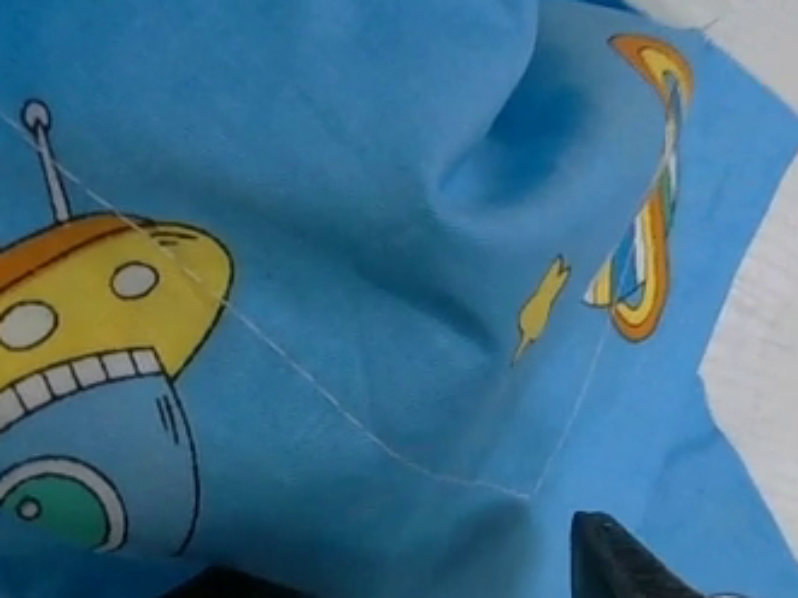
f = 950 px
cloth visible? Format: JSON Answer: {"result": true}
